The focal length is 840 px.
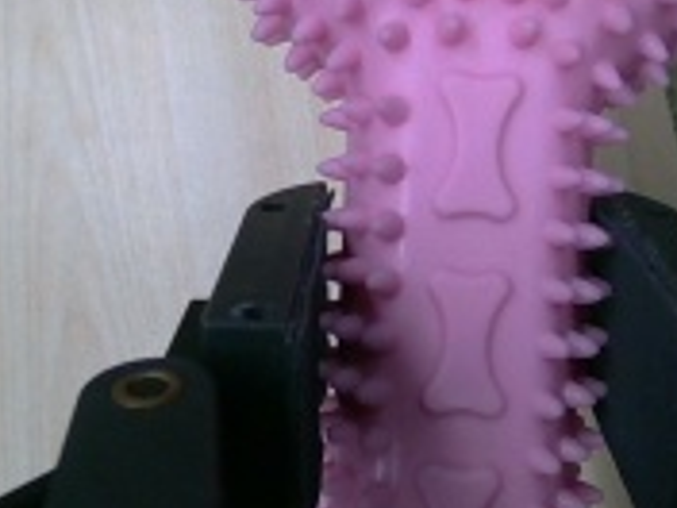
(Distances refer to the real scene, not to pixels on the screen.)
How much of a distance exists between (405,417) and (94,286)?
0.602 ft

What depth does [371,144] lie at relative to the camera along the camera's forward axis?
7.9 centimetres

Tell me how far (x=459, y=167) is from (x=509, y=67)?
0.010 metres

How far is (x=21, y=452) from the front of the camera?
0.244 metres

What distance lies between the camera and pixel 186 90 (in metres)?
0.245

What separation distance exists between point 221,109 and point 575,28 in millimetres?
177

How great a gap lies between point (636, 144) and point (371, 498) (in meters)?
0.172

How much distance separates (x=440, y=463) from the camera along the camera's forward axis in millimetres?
77

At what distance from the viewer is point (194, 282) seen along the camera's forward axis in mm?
240

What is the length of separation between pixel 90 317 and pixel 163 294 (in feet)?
0.074

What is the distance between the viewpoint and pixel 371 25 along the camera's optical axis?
7.8 centimetres

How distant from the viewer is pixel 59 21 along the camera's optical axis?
0.829 ft

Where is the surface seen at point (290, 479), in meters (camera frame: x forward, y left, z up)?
(0.069, 0.004, -0.018)

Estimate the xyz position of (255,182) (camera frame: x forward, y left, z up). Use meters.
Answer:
(0.239, 0.023, 0.021)

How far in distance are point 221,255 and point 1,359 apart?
7.1 centimetres

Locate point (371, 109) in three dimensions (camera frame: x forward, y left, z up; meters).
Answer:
(0.079, -0.003, 0.014)

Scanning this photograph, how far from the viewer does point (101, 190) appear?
0.246m

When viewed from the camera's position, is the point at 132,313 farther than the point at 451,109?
Yes

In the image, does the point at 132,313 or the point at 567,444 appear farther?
the point at 132,313

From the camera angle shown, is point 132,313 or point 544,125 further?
point 132,313

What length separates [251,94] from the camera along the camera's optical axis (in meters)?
0.241
